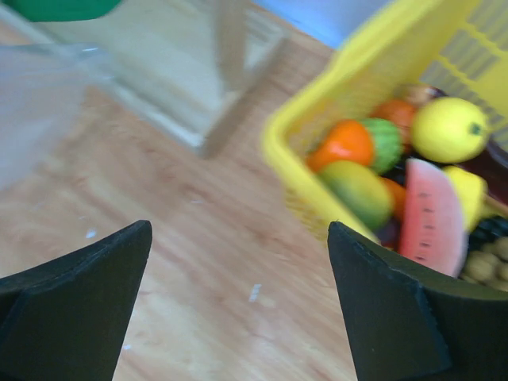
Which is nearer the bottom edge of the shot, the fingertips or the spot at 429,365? The spot at 429,365
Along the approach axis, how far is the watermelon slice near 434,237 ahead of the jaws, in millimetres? 90 mm
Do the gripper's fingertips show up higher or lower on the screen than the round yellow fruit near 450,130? Lower
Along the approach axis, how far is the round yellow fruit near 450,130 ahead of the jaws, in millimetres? 205 mm
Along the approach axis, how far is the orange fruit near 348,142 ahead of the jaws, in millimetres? 174 mm
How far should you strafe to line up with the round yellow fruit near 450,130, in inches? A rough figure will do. 10 in to the right
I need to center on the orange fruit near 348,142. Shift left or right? Right
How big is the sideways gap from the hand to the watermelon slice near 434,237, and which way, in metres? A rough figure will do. 0.20 m to the right
